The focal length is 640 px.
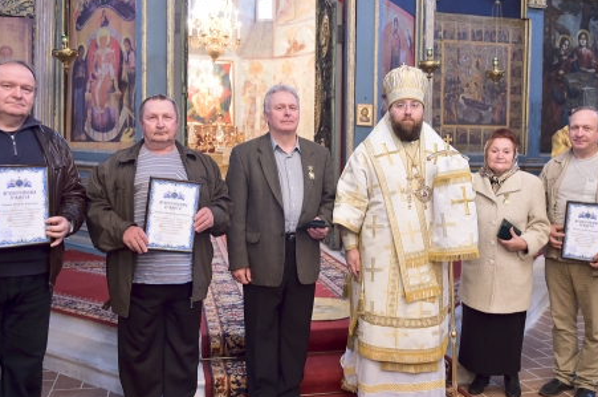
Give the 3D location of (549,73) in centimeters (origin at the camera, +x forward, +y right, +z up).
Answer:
(1217, 474, 236)

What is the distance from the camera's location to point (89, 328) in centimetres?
534

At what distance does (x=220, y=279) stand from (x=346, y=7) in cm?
390

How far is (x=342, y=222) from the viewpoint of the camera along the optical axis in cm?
386

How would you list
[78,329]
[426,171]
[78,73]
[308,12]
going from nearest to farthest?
[426,171], [78,329], [78,73], [308,12]

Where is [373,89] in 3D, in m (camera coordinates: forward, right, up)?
(8.38, 0.97, 1.42)

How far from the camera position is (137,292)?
3535 millimetres

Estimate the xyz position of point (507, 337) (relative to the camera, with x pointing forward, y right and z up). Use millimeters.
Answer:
(4351, 1418, -949)

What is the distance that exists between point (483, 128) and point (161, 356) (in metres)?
9.37

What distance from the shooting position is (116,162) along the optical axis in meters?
3.48

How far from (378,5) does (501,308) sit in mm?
5295

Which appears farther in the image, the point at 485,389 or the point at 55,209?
the point at 485,389

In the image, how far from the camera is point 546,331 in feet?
20.6

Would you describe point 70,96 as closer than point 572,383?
No

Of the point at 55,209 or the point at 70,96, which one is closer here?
the point at 55,209

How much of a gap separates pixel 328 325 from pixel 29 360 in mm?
2380

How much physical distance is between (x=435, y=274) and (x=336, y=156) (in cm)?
458

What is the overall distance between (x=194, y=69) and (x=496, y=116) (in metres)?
9.43

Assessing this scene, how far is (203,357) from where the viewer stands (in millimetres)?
4747

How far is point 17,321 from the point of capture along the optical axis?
127 inches

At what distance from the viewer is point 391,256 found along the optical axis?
390 cm

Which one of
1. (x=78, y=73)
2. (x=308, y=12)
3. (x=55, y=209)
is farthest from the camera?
(x=308, y=12)

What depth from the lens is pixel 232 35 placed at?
56.3 feet
